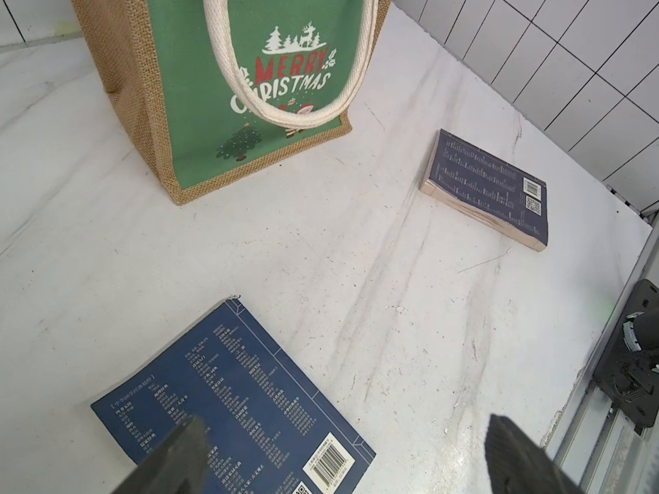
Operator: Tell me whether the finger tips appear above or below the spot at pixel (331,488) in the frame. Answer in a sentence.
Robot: The finger tips appear above the spot at pixel (331,488) in the frame.
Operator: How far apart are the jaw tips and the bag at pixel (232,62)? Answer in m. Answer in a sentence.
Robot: The straight-line distance between the gripper tips and the bag is 0.224 m.
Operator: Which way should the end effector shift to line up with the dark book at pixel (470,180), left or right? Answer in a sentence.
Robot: With the gripper as reference, the dark book at pixel (470,180) sits to the right.
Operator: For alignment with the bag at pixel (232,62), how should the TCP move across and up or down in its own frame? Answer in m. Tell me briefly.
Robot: You'd move 0.072 m to the left and 0.083 m up.
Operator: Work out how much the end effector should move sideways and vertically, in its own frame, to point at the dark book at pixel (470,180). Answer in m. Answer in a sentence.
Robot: Move the gripper 0.181 m to the right and 0.060 m down.
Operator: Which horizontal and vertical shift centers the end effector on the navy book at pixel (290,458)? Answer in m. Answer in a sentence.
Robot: Relative to where the gripper currently aims, the navy book at pixel (290,458) lies 0.039 m to the left and 0.178 m down.
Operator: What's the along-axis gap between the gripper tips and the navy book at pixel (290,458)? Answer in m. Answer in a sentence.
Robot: The remaining forward travel before the fingers are even with the navy book at pixel (290,458) is 0.105 m.
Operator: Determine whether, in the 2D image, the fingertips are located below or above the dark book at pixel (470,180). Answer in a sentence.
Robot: The fingertips appear below the dark book at pixel (470,180) in the 2D image.
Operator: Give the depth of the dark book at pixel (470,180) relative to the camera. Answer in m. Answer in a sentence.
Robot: The range from the camera to the dark book at pixel (470,180) is 0.477 m.
